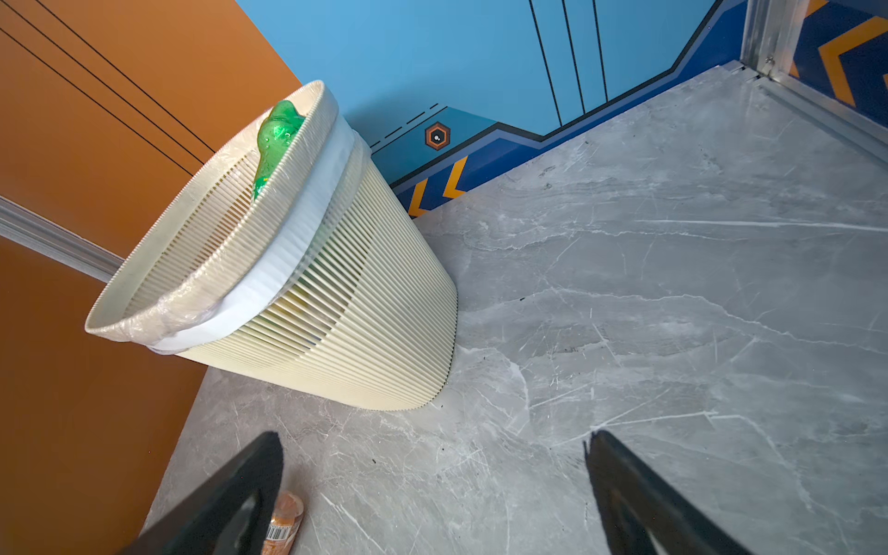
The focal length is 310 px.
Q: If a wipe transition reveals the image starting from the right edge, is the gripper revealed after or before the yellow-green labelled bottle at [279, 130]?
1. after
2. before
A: 2
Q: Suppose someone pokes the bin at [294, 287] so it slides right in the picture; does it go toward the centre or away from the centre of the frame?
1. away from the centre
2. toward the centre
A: 2
